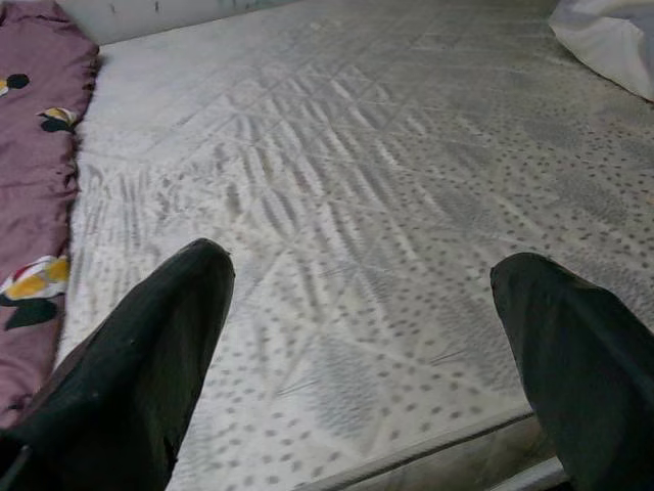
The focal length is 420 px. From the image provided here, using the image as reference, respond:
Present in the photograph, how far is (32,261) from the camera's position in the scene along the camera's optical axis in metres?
0.545

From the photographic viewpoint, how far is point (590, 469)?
0.070 metres

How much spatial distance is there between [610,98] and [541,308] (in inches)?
31.25

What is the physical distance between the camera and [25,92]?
37.20 inches

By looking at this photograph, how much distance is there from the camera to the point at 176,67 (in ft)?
3.352

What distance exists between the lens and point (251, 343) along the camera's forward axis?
43.8 cm

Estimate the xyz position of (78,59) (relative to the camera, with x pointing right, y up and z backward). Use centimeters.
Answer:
(-61.5, 45.1, -102.0)

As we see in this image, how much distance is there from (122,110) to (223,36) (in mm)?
421

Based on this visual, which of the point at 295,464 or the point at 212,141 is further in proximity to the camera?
the point at 212,141

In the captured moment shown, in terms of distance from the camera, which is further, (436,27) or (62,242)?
(436,27)

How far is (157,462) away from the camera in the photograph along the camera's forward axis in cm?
6.8

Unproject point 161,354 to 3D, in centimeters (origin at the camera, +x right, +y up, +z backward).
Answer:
(-2.6, -1.8, -6.6)

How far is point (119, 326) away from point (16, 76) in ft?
4.069

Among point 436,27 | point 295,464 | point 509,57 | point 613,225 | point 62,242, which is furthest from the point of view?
point 436,27

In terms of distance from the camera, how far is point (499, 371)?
383 millimetres

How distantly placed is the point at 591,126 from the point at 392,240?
397 millimetres

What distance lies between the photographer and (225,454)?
36.5cm

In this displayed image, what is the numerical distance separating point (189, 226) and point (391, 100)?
43.4 cm

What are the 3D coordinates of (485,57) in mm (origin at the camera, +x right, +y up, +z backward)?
(326, 383, -858)

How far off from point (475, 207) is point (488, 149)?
0.452 ft

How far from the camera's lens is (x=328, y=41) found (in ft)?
3.365

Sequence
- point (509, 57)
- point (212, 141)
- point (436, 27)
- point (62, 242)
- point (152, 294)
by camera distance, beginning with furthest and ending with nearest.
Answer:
point (436, 27), point (509, 57), point (212, 141), point (62, 242), point (152, 294)

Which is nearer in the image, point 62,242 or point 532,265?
point 532,265
